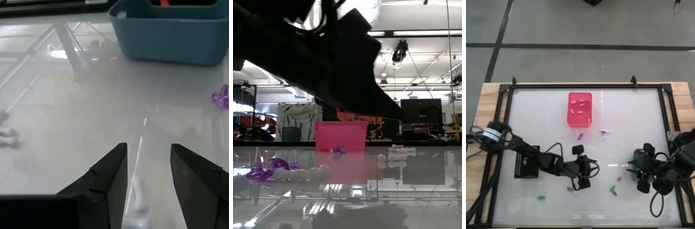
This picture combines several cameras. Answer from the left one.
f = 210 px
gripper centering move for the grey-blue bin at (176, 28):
Right: 3.9 centimetres / up: 6.8 centimetres
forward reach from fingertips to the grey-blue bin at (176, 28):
14.4 centimetres
